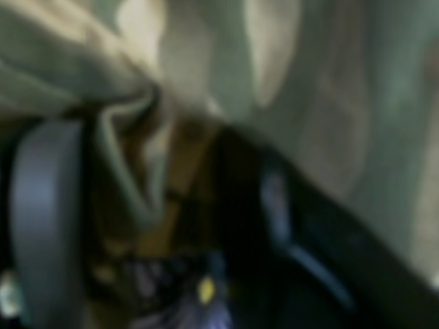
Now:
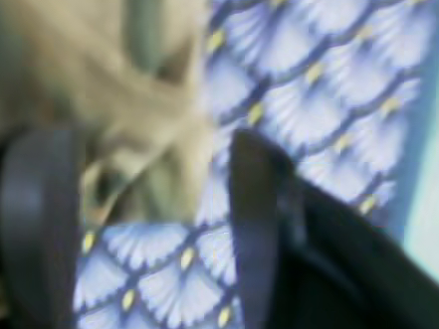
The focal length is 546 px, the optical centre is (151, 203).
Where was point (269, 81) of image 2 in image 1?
out of view
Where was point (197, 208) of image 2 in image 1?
out of view
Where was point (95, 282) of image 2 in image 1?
out of view
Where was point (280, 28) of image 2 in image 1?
out of view
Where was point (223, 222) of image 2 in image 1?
out of view
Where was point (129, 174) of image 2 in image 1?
out of view
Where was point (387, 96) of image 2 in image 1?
out of view
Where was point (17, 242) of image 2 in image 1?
on the gripper
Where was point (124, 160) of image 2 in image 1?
out of view
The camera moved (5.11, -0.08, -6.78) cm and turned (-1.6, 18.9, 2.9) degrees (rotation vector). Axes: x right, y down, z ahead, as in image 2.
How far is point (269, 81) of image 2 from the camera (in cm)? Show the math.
In image 1: out of view, so can't triangulate
Estimated depth ≈ 19.4 cm
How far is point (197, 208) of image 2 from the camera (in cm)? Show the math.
In image 1: out of view, so can't triangulate
Estimated depth ≈ 19.6 cm
